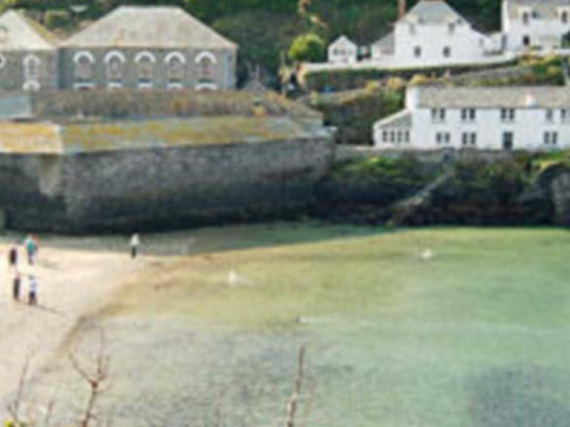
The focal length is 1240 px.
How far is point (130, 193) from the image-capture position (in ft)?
128

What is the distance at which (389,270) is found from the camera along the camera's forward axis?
33248mm

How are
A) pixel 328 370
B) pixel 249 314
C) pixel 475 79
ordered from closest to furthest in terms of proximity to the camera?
1. pixel 328 370
2. pixel 249 314
3. pixel 475 79

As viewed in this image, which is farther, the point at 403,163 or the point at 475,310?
the point at 403,163

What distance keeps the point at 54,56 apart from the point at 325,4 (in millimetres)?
13979

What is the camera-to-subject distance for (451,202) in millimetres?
42357

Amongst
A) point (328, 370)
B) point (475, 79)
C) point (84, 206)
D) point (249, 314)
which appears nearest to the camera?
point (328, 370)

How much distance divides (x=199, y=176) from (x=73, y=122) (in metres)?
5.01

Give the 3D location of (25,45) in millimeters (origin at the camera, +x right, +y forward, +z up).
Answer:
(-10409, 50321, 6754)

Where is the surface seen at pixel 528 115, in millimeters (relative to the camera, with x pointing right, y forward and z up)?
(8824, 44588, 3537)

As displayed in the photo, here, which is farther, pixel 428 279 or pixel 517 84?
pixel 517 84

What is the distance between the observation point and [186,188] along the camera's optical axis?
40182 mm

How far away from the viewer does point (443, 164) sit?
142ft

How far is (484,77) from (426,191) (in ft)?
25.9

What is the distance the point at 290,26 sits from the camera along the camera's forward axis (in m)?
56.9

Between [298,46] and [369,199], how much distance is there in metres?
12.5

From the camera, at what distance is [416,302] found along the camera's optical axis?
29.2 m

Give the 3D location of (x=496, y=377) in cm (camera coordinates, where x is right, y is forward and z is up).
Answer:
(395, 2325, -306)

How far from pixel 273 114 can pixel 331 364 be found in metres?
22.2

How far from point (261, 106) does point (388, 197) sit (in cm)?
608

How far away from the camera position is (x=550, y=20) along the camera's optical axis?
52.6 meters

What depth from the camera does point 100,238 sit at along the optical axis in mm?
37891
